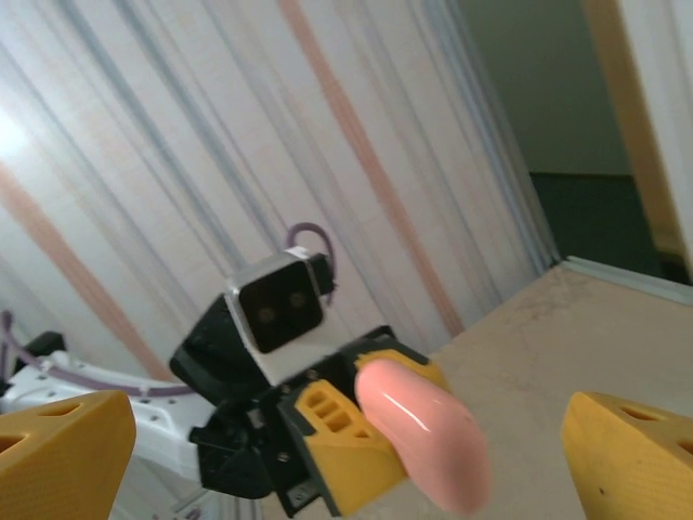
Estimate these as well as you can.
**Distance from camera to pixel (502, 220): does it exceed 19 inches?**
yes

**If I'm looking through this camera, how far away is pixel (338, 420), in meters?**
It's 0.180 meters away.

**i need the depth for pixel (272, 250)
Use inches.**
About 30.5 inches from the camera.

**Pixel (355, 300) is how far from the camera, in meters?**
About 0.838 meters.

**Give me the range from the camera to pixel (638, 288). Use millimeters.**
695 millimeters, roughly.

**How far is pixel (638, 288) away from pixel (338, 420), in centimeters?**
I get 70.8 centimeters.

